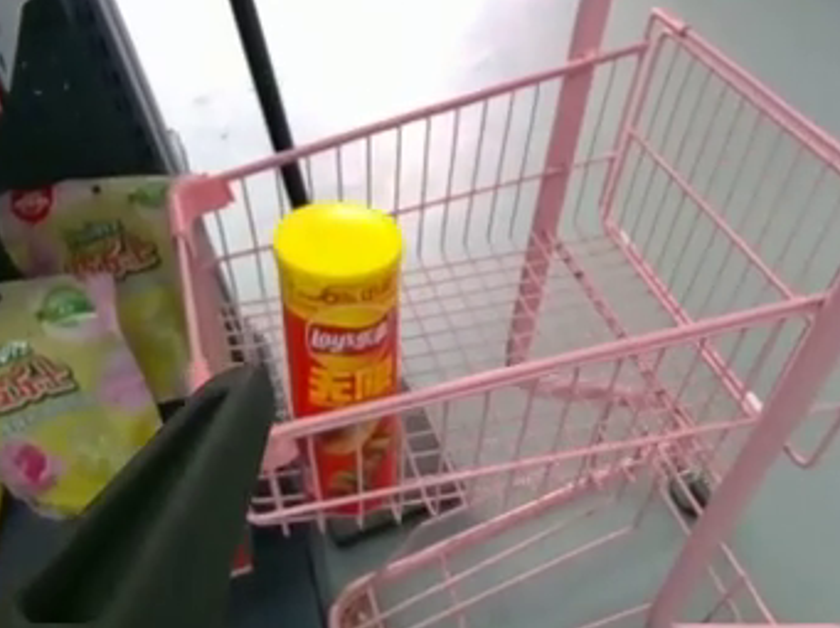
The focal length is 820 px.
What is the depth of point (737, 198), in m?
1.94
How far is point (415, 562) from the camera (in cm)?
114.2
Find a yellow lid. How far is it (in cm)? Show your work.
Position in the image: (336, 240)
Endpoints: (274, 242), (400, 242)
Size in pixels = 400 - 274 = 126 px
Actual size ≈ 6.6 cm
Depth = focal length × actual size / size in pixels = 820 × 6.6 / 126 = 43.0 cm
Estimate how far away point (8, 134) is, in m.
0.67
